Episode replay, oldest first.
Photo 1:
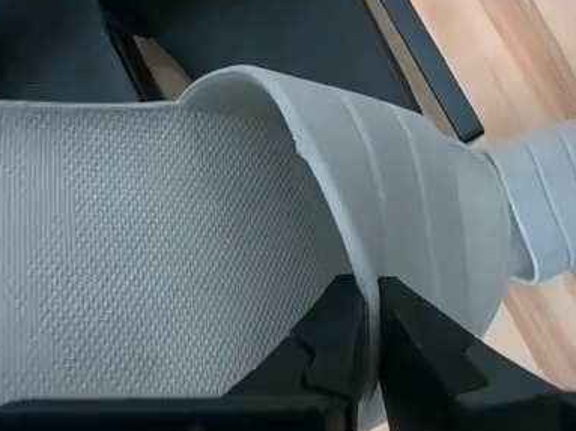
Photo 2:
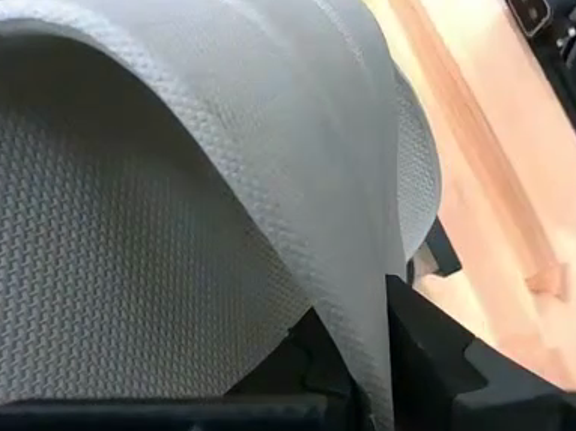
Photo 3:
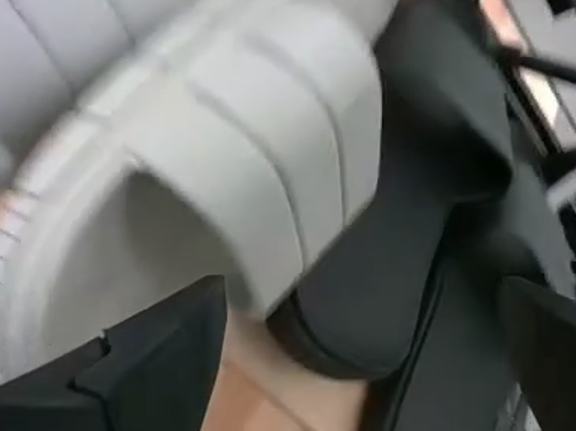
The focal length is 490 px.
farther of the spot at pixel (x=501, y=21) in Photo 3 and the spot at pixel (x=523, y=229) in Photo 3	The spot at pixel (x=501, y=21) in Photo 3
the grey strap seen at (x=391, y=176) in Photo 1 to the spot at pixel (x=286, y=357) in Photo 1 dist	67 millimetres
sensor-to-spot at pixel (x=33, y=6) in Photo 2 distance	66 millimetres
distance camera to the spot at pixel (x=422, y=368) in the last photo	281 millimetres
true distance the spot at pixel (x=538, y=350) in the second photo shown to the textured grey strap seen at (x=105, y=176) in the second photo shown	398 millimetres
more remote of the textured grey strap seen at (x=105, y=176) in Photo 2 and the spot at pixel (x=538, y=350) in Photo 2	The spot at pixel (x=538, y=350) in Photo 2
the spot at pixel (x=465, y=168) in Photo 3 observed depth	272 millimetres
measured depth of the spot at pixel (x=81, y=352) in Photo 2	121 millimetres
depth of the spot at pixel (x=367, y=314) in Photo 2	78 millimetres
